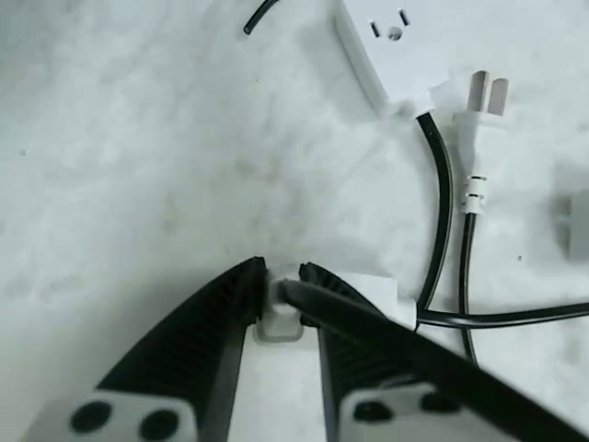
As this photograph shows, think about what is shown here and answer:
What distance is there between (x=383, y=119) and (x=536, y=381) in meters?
0.12

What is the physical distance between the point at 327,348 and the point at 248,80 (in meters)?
0.13

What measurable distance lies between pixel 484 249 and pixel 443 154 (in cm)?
4.0

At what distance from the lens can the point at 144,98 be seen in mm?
183

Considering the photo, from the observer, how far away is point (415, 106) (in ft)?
0.53

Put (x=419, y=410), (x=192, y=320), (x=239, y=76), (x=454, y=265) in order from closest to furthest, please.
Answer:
1. (x=419, y=410)
2. (x=192, y=320)
3. (x=454, y=265)
4. (x=239, y=76)

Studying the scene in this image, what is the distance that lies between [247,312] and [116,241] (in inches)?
3.16

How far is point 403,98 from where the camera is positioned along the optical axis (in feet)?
0.52

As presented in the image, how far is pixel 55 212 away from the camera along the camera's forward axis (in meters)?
0.17

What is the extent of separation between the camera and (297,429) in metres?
0.15

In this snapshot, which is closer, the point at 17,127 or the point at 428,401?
the point at 428,401

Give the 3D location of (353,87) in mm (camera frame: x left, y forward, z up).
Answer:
(-21, 179, 58)

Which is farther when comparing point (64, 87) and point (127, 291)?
point (64, 87)

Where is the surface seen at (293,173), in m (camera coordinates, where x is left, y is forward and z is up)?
(0.005, 0.173, 0.020)

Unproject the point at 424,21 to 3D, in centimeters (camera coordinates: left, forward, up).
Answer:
(-4.6, 16.1, 7.7)

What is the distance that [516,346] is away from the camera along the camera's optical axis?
0.506 ft

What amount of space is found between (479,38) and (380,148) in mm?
67

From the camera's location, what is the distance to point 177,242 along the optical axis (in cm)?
16.9

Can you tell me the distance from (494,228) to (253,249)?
3.76 inches

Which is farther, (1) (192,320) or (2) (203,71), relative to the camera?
(2) (203,71)

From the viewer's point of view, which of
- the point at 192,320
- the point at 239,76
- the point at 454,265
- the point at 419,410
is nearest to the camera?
the point at 419,410

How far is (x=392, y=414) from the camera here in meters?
0.07

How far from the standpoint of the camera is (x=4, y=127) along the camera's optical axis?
0.18 meters
